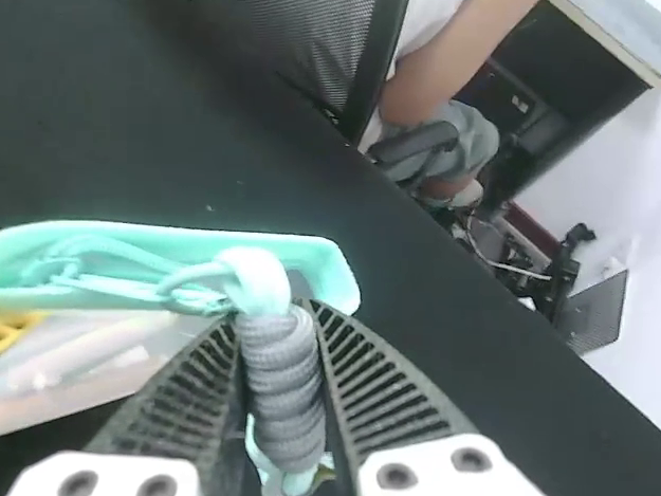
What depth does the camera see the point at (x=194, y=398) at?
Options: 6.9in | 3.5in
3.5in
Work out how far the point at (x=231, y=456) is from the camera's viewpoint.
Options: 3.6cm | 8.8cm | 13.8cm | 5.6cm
8.8cm
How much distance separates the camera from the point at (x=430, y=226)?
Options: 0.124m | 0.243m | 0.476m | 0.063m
0.476m
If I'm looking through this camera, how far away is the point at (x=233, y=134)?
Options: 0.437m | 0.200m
0.437m
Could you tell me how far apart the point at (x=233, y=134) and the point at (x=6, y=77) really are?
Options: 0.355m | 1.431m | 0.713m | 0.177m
0.177m
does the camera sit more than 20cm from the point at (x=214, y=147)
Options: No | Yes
Yes
